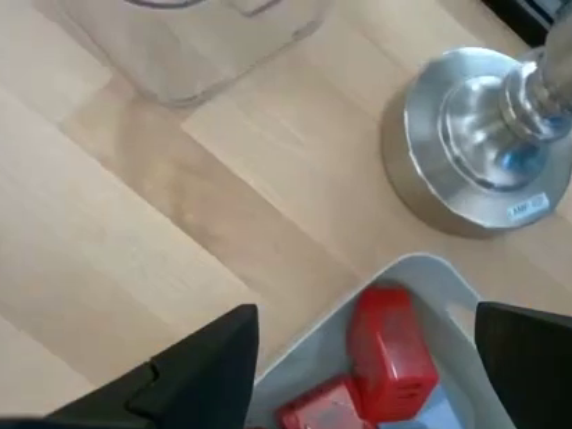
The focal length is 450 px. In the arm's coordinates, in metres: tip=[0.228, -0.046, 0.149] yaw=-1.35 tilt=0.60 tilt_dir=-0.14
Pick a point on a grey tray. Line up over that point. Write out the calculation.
Grey tray: at (435, 278)
Going straight down, the gripper lands at: (280, 331)
Gap right in the image ≈ 0.066 m
Gap up in the image ≈ 0.025 m
Image right, in the arm's axes = (cos(yaw), sin(yaw)) = (cos(-1.35), sin(-1.35)) = (0.219, -0.976)
Image up, in the arm's axes = (-sin(yaw), cos(yaw)) = (0.976, 0.219)
Move = gap right · image right + gap up · image up = 0.066 · (0.219, -0.976) + 0.025 · (0.976, 0.219) = (0.039, -0.059) m
Target = tip + move = (0.228, -0.046) + (0.039, -0.059) = (0.267, -0.105) m
Length of the move = √(0.039² + (-0.059)²) = 0.071 m
Already lined up (within 0.02 m)? 0.071 ≥ 0.02, so no
